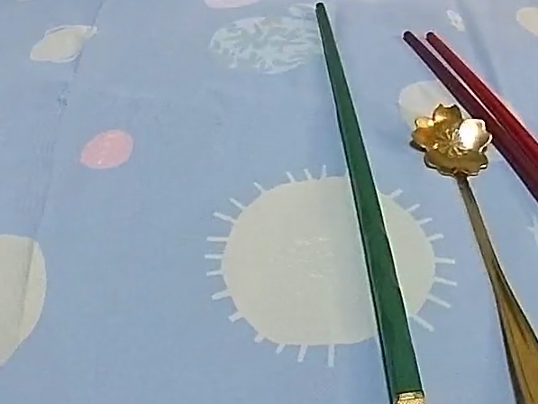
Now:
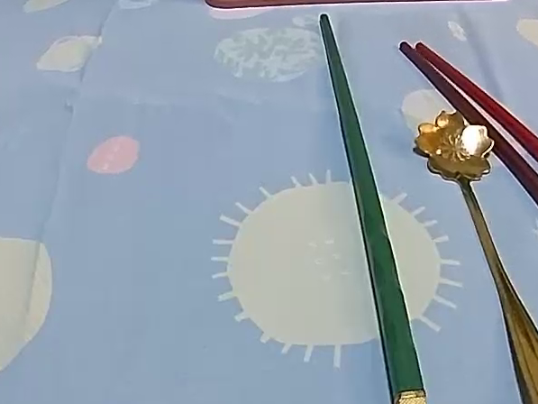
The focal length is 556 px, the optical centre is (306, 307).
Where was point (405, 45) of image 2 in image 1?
[408, 34]
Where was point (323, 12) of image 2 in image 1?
[320, 0]
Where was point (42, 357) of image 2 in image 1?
[37, 357]
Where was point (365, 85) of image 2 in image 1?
[362, 77]
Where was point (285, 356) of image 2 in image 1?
[278, 356]
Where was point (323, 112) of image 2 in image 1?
[320, 104]
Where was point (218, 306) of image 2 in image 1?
[212, 305]
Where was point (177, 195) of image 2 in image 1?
[170, 190]
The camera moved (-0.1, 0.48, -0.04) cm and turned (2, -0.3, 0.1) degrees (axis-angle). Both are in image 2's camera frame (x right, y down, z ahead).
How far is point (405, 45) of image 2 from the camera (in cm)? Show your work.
Same point in image 1: (408, 34)
Lens distortion: too large to triangulate
Depth by eye: about 23.3 cm
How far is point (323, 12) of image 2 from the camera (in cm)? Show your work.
Same point in image 1: (320, 0)
Lens distortion: too large to triangulate
Depth by eye: about 25.6 cm
